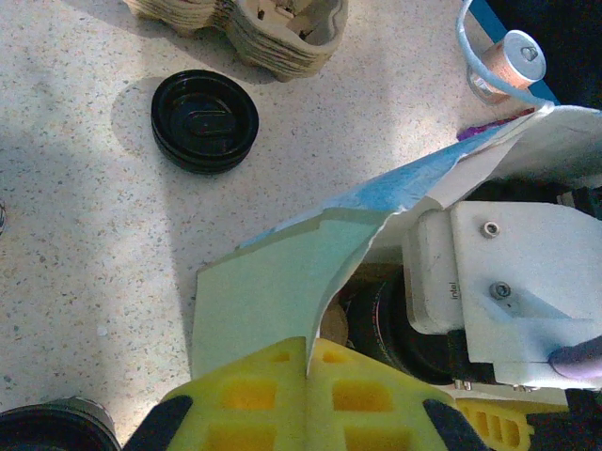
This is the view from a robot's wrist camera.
**Find the distance between the surface at (23, 214) and the camera. I need it in centimetres. Reply in plain English.**
It's 28.0 centimetres away.

**So is the surface at (220, 112) further from the camera than 18 centimetres, would you say?**
Yes

**Depth reading at the surface at (572, 64) in centimetres? Reply in plain English.**
It's 56.1 centimetres away.

